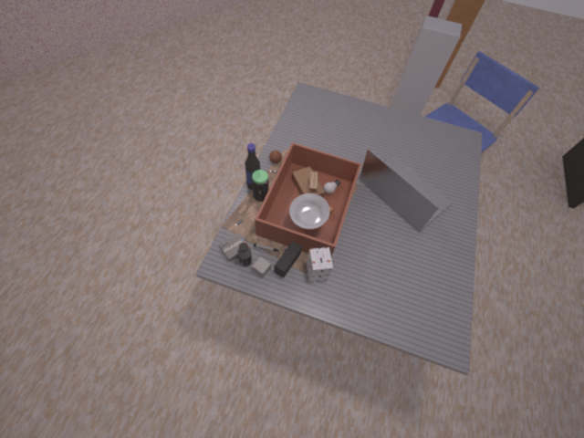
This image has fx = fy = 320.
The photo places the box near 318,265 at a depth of 1.07 meters.
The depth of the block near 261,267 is 1.14 meters.
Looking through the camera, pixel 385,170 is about 1.22 meters away.
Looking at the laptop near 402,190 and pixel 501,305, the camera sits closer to the laptop near 402,190.
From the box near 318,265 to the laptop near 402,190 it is 0.44 meters.
